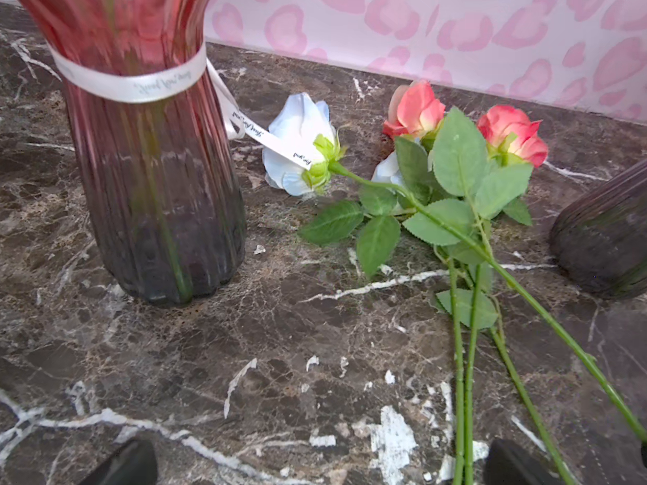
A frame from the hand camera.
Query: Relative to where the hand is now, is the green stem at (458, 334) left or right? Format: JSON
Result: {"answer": "right"}
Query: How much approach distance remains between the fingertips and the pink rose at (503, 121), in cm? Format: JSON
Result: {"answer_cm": 33.7}
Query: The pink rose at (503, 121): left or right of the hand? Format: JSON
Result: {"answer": "right"}
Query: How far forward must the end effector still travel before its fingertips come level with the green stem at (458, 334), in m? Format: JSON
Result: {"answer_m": 0.171}
